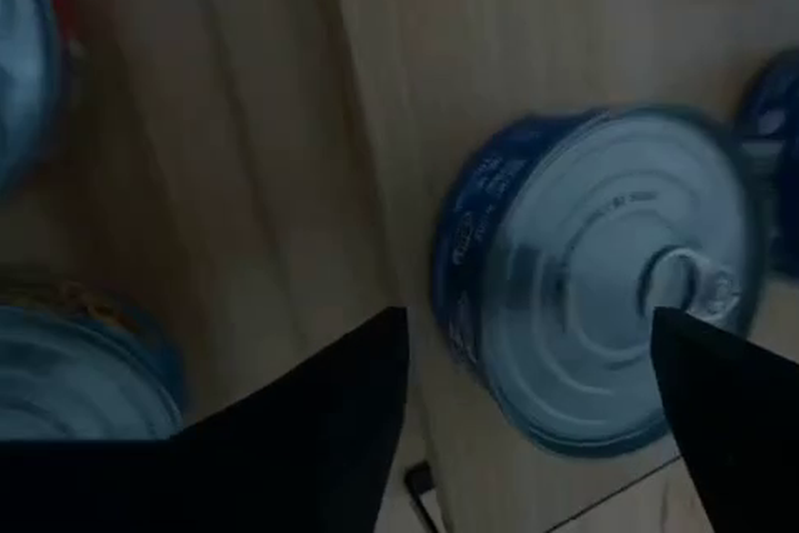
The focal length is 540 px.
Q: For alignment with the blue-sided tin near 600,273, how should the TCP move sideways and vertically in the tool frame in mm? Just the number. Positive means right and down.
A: (17, -4)
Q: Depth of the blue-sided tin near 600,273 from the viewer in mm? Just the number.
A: 124
